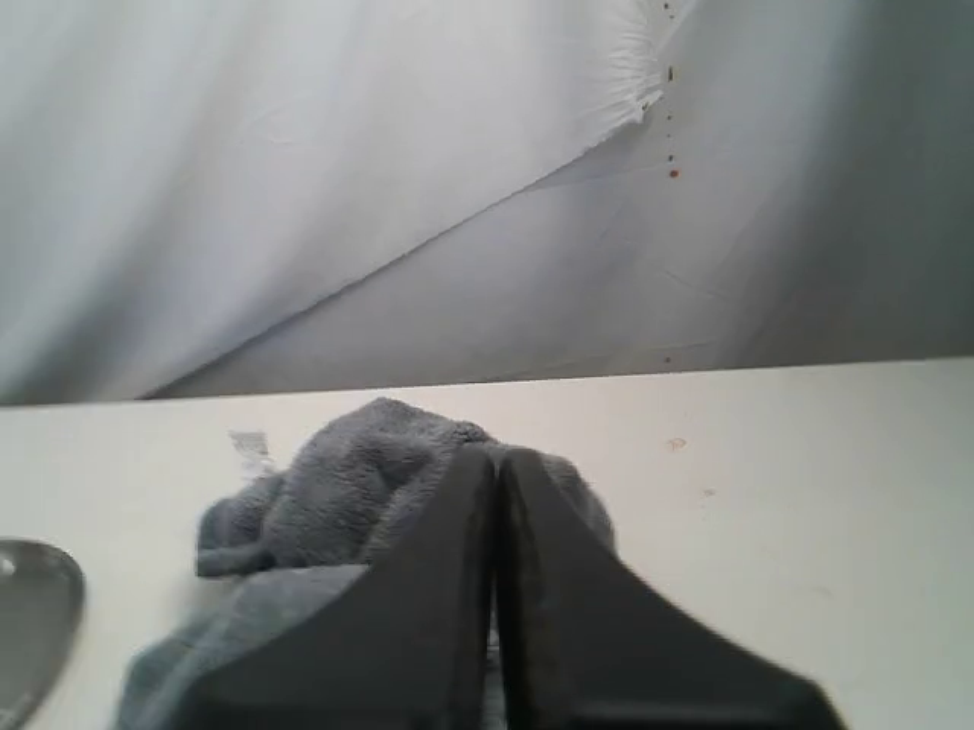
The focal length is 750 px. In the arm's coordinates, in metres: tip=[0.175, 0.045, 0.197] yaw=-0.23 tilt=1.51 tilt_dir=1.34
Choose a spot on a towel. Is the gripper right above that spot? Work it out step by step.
Towel: pixel (352, 487)
Going straight down, the gripper lands: below the picture
Error right in the picture ≈ -0.094 m
Error up in the picture ≈ 0.268 m
Picture right, in the arm's axes = (cos(yaw), sin(yaw)) = (cos(-0.23), sin(-0.23)) = (0.974, -0.228)
Picture up, in the arm's axes = (-sin(yaw), cos(yaw)) = (0.228, 0.974)
Move = error right * picture right + error up * picture up = -0.094 * (0.974, -0.228) + 0.268 * (0.228, 0.974) = (-0.030, 0.282) m
Goal = tip + move = (0.175, 0.045) + (-0.030, 0.282) = (0.145, 0.327) m
Distance to move = sqrt((-0.030)^2 + 0.282^2) = 0.284 m
Lined up (within 0.02 m)? 0.284 >= 0.02, so no
